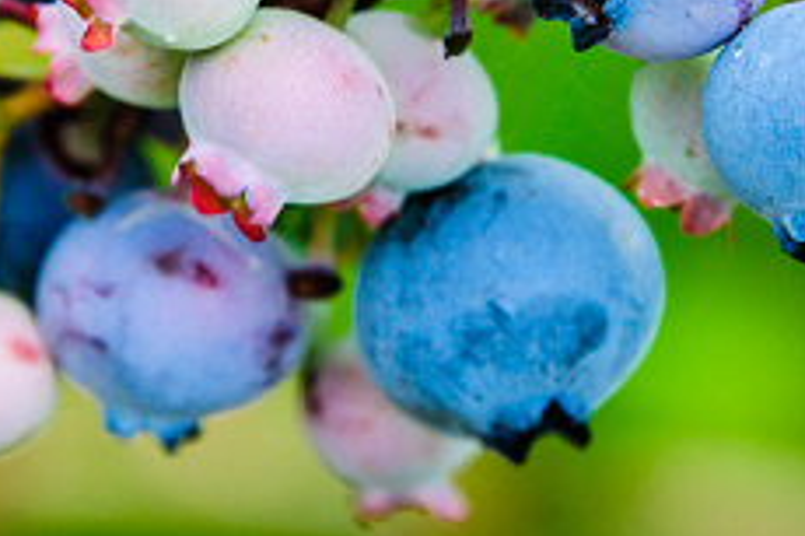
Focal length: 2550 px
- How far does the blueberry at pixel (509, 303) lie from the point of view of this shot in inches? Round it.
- 5 in.
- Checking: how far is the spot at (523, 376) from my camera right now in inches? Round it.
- 5 in.
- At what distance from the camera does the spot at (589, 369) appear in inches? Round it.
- 5 in.
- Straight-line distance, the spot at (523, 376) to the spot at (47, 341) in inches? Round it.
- 1 in.
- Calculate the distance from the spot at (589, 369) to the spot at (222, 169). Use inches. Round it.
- 1 in.
